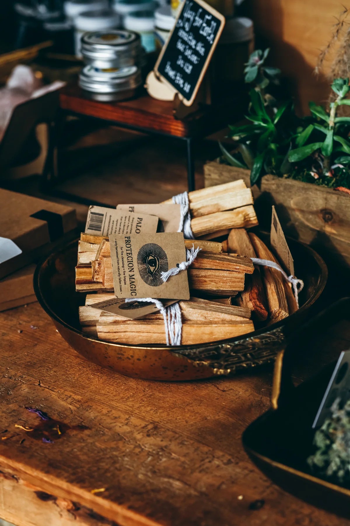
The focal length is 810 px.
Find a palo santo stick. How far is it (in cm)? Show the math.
Location: (158, 332)
Edge pixels: (83, 328), (253, 329)
Apparent span = √((253 − 83)² + (329 − 328)²) = 170 px
Real span ≈ 10.7 cm
Distance = focal length × real span / apparent span = 810 × 10.7 / 170 = 51.0 cm
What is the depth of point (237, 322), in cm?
50.8
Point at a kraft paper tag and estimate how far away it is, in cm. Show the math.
Location: (130, 307)
Edge pixels: (91, 306), (175, 302)
Apparent span = √((175 − 91)² + (306 − 302)²) = 84 px
Real span ≈ 5.3 cm
Distance = focal length × real span / apparent span = 810 × 5.3 / 84 = 51.1 cm
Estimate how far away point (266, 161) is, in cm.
63.6
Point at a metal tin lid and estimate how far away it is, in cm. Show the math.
Location: (109, 79)
Edge pixels: (79, 81), (141, 78)
Apparent span = √((141 − 79)² + (81 − 78)²) = 62 px
Real span ≈ 5.7 cm
Distance = focal length × real span / apparent span = 810 × 5.7 / 62 = 74.5 cm
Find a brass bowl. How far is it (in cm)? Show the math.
Location: (164, 356)
Edge pixels: (52, 320), (298, 324)
Apparent span = √((298 − 52)² + (324 − 320)²) = 246 px
Real span ≈ 15.2 cm
Distance = focal length × real span / apparent span = 810 × 15.2 / 246 = 50.0 cm
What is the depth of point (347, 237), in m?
0.597
